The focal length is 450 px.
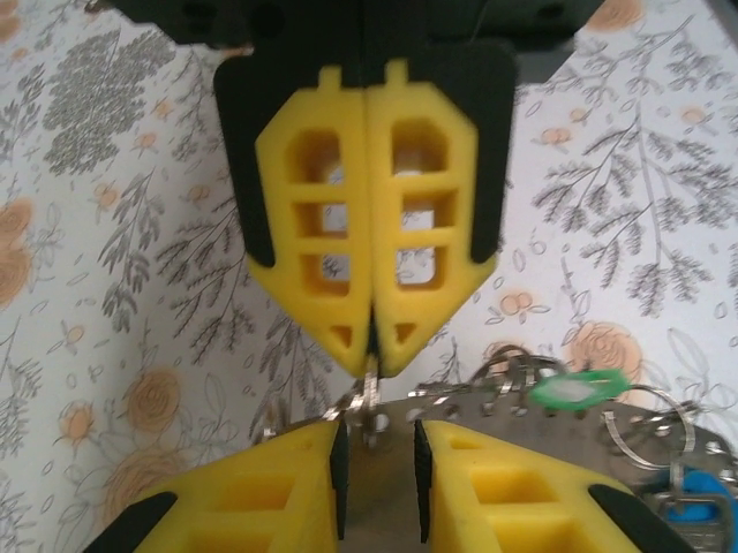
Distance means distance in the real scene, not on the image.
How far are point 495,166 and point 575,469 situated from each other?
0.171 ft

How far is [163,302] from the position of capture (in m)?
0.23

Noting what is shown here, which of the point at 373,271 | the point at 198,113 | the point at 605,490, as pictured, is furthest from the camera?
the point at 198,113

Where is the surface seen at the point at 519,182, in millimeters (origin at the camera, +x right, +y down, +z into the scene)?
(74, -48, 226)

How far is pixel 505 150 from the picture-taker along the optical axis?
0.262 feet

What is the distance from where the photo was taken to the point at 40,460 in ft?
0.67

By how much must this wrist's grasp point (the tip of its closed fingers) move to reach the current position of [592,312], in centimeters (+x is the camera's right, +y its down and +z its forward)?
(9.1, -1.9, 9.6)

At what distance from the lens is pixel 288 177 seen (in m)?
0.08

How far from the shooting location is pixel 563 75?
0.25 meters

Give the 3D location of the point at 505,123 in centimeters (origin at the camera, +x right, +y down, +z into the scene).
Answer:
(2.3, -2.7, 7.8)

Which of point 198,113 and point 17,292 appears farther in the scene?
point 198,113

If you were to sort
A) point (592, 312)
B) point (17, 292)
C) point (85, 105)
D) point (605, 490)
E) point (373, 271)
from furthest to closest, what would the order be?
point (85, 105), point (17, 292), point (592, 312), point (373, 271), point (605, 490)

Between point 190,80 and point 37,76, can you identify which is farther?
point 37,76

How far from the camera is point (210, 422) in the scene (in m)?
0.20

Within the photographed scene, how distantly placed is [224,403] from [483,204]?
16.2cm

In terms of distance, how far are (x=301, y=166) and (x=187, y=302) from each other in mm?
168

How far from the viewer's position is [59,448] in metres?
0.20

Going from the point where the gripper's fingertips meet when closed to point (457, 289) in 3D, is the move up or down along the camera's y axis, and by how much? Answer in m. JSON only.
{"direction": "up", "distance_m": 0.032}

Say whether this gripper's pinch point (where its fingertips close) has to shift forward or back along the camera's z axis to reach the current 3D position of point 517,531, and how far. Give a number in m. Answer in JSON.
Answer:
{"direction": "back", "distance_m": 0.036}

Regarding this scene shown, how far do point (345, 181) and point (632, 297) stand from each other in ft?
0.52

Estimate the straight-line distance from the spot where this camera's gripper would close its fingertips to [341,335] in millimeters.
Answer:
24

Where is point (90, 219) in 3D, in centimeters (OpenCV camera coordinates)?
(-17.1, -3.5, 27.0)

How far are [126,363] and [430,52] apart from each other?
212 mm

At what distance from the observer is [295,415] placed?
193 millimetres

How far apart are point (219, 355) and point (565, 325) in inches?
6.17

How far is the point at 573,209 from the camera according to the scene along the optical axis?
0.21 meters

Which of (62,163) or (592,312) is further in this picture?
(62,163)
